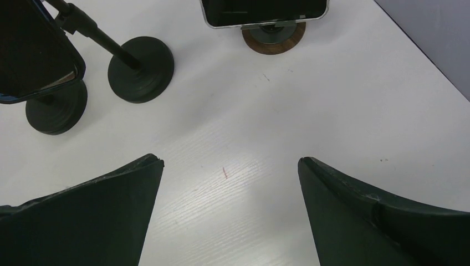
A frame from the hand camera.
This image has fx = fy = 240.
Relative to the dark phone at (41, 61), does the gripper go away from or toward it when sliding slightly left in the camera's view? Toward.
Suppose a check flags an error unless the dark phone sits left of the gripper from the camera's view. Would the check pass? Yes.
